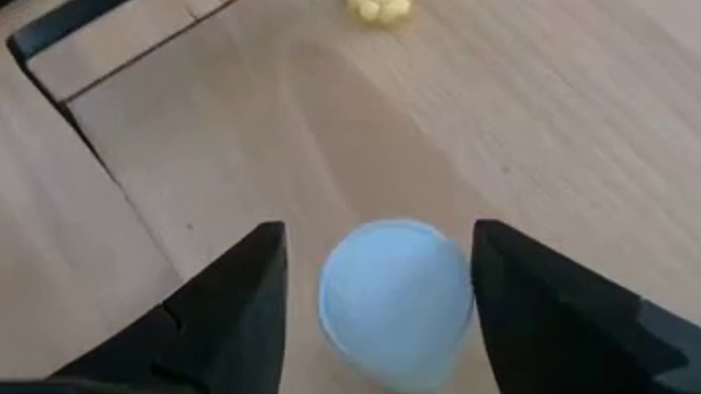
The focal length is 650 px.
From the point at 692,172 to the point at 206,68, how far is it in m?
0.148

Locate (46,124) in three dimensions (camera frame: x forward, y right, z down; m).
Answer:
(0.375, -0.181, -0.043)

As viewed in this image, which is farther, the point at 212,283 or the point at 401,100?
the point at 401,100

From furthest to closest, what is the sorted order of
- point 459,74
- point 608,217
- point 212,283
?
point 459,74 → point 608,217 → point 212,283

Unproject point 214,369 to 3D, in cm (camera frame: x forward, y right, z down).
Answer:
(6.2, -1.3, 1.6)

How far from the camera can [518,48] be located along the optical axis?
202 millimetres

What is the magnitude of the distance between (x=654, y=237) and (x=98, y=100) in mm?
168

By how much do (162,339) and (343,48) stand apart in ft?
0.502

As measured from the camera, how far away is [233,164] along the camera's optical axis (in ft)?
0.625

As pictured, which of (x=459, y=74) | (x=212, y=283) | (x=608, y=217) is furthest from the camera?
(x=459, y=74)

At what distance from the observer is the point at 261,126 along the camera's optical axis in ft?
0.640

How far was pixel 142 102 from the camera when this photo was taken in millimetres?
201

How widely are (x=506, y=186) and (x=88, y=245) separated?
0.244 m

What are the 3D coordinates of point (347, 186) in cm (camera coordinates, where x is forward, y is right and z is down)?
(18.6, -0.1, -0.3)

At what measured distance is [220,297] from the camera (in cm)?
7.6

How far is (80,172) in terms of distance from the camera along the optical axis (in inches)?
14.20

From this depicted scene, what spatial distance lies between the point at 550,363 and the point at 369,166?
0.369 ft

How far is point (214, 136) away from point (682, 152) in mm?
136

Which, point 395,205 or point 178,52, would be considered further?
point 178,52

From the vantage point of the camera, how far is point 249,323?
2.87 inches

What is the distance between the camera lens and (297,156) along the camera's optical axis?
19.0 centimetres

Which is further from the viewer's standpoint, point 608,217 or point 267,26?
point 267,26

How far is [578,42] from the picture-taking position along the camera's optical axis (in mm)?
202
